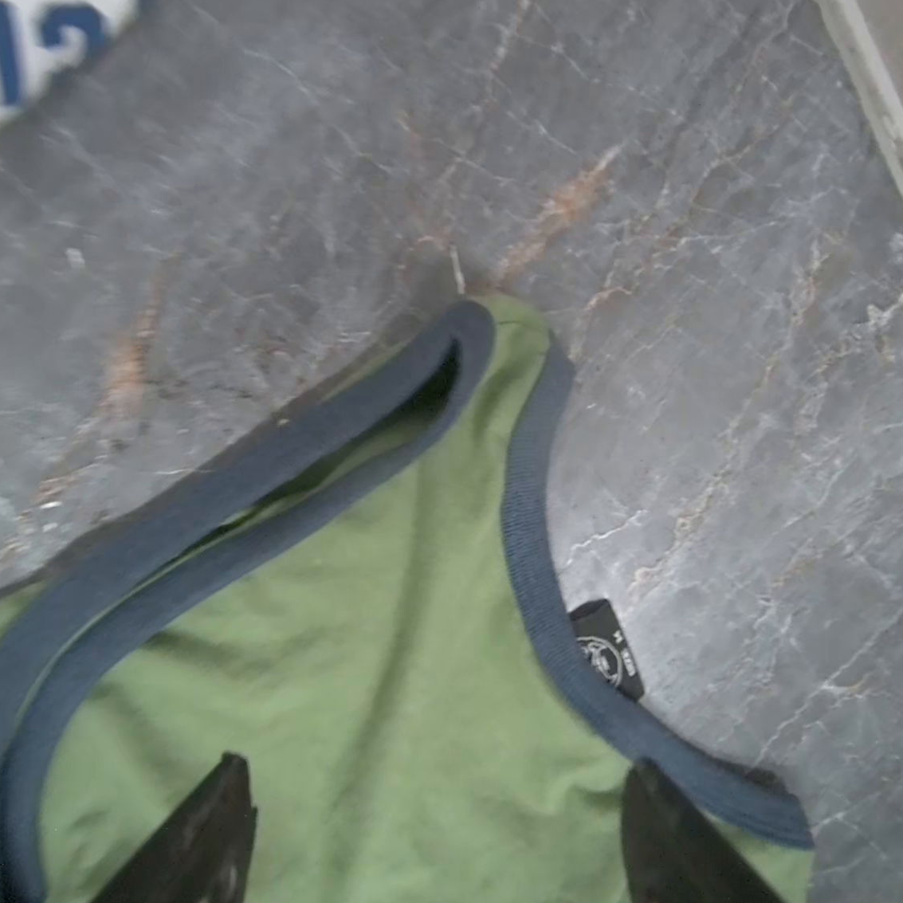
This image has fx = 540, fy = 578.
Operator: Someone who gets it right says the black label at column 598, row 632 is on which side of the gripper in the camera view, right or left? Return JSON.
Robot: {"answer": "right"}
Operator: Would shifting the gripper to the left, as the camera sees it, shrink its sideways misalignment with the black label at column 598, row 632? Return JSON.
Robot: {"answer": "no"}
